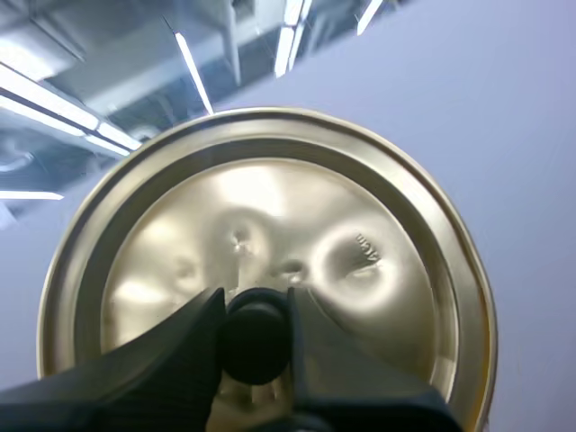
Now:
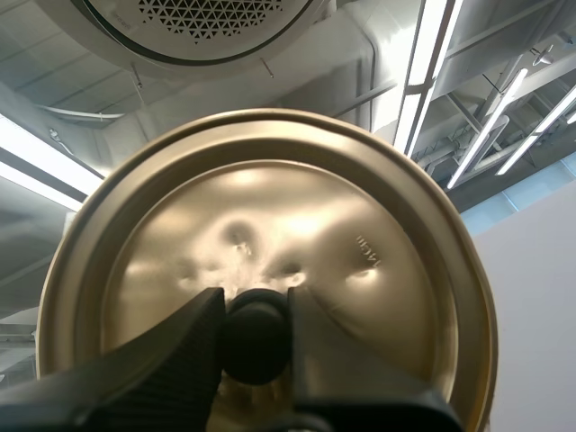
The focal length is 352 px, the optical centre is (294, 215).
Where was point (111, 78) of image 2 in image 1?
out of view
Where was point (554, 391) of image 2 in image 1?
hidden
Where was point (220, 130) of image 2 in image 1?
moved
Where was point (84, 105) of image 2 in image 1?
out of view
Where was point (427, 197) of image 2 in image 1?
moved
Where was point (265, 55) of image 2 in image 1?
out of view
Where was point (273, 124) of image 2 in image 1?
moved
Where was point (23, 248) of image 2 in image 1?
out of view
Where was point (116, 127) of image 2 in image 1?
out of view
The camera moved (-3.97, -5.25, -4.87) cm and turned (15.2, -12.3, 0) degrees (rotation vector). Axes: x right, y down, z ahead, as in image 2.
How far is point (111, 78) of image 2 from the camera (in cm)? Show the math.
Same point in image 1: out of view, so can't triangulate
Depth ~ 114.8 cm
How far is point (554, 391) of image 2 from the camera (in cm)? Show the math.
Same point in image 1: hidden, so can't triangulate
Depth ~ 36.7 cm
